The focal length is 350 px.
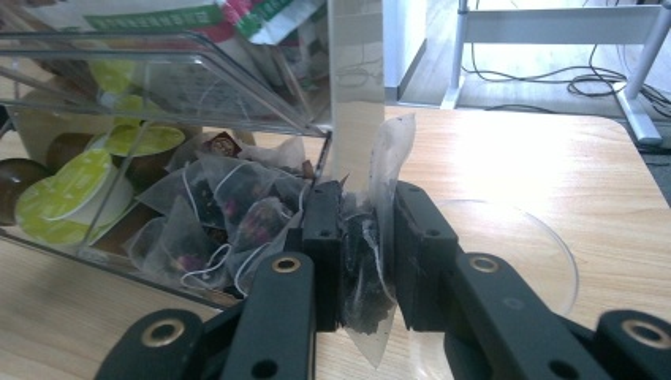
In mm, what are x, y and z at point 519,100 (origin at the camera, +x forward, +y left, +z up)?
(1652, -893, 429)

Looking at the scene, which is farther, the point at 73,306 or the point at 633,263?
the point at 73,306

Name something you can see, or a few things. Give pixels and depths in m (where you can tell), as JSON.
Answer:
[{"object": "clear dish", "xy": [523, 244]}, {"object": "tea bag", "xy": [372, 262], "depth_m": 0.089}]

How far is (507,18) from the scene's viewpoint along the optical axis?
1443 mm

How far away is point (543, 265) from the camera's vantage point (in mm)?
238

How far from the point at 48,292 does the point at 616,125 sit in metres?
0.548

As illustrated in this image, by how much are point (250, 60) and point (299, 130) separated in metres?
0.040

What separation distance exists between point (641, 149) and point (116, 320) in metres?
1.688

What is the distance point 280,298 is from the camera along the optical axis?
61mm

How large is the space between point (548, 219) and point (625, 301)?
7.5 cm

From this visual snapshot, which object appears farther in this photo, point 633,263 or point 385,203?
point 633,263

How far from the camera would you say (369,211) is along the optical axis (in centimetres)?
9.4

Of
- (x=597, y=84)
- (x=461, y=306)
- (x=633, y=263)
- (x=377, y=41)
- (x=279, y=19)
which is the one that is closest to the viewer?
(x=461, y=306)

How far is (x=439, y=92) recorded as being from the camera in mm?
1812

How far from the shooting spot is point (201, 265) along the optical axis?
0.626 feet

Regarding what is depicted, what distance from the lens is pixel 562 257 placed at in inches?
9.52

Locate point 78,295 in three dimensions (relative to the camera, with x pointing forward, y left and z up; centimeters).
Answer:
(26.5, 19.9, -8.2)

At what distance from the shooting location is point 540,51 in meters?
2.017
